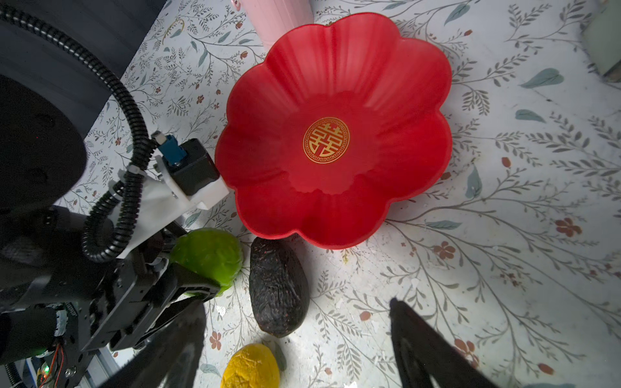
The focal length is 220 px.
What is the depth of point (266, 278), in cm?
19.9
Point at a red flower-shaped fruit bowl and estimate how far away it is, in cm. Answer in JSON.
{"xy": [335, 143], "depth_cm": 26.8}
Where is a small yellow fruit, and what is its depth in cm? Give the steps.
Position in the image: (251, 371)
Edges: (227, 365), (277, 365)
Size in the image = 277 - 227 = 50 px
True size ≈ 4.7 cm
Depth = focal length * true size / size in the image = 220 * 4.7 / 50 = 20.7 cm
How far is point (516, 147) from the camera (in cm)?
20.3
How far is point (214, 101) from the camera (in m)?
0.370
